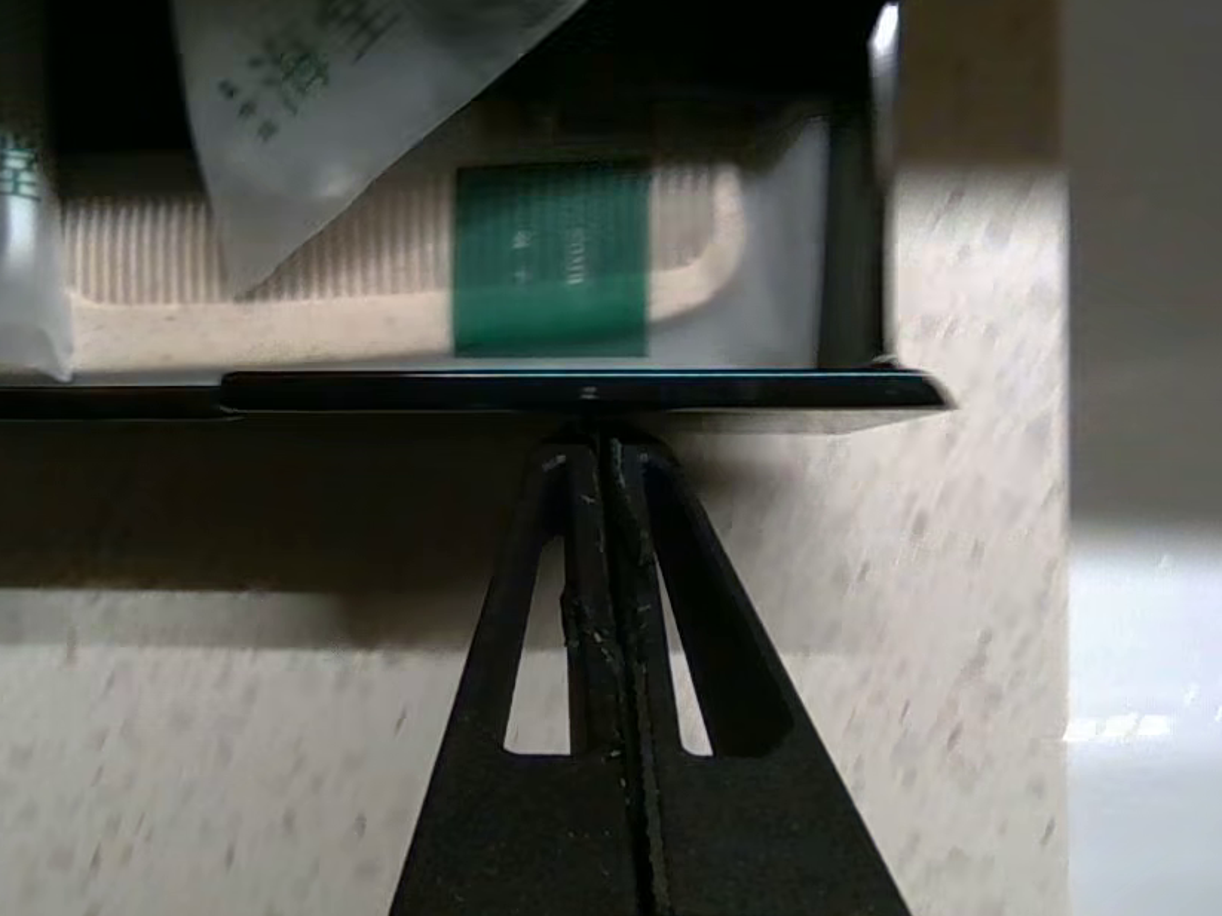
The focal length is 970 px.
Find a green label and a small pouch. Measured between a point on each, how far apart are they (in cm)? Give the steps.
Green label: pixel (548, 256), depth ≈ 15.1 cm
Small pouch: pixel (339, 63), depth ≈ 13.2 cm
Difference across the image ≈ 3.6 cm
Depth difference = 15.1 - 13.2 = 1.9 cm
Straight-line distance = sqrt(difference across the image^2 + depth difference^2) = sqrt(3.6^2 + 1.9^2) = 4.1 cm
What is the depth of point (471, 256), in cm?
15.3
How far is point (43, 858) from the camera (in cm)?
16.9
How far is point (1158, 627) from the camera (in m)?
0.293
